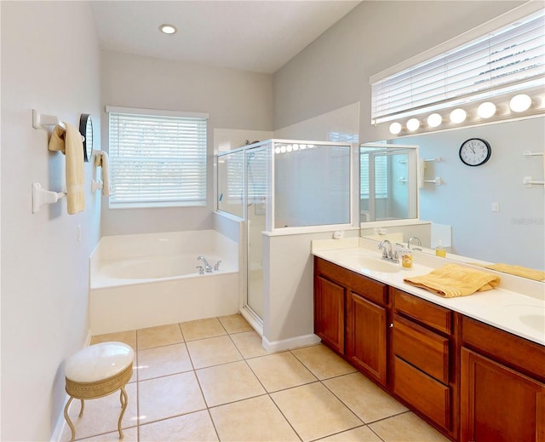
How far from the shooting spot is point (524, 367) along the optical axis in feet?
4.51

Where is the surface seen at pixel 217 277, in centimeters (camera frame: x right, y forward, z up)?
(-58, 358, -60)

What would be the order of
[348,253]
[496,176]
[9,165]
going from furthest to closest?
[348,253], [496,176], [9,165]

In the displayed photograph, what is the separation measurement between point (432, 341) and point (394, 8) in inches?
94.1

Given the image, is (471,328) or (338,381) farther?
(338,381)

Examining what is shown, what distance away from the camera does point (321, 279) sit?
2.83 m

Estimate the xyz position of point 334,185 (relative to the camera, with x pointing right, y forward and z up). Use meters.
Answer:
(0.59, 3.22, 0.34)

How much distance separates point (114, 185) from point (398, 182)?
3328mm

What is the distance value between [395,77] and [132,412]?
9.73 feet

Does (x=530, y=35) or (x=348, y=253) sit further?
(x=348, y=253)

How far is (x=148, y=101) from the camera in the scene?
165 inches

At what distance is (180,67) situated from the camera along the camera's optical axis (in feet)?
14.1

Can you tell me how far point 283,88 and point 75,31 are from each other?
2.58 metres

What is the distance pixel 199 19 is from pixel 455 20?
2249mm

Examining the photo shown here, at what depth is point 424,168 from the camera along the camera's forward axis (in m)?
2.40

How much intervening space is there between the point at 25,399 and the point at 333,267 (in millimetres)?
1997

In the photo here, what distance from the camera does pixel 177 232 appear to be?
14.8ft

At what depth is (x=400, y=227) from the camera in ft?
8.70

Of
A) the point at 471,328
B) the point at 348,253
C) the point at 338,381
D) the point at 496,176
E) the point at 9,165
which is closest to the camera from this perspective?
the point at 9,165

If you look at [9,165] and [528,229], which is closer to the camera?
[9,165]

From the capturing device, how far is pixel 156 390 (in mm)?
2320

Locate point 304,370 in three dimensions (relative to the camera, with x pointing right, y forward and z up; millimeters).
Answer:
(243, 2570, -1141)

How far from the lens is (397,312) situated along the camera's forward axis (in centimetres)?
204
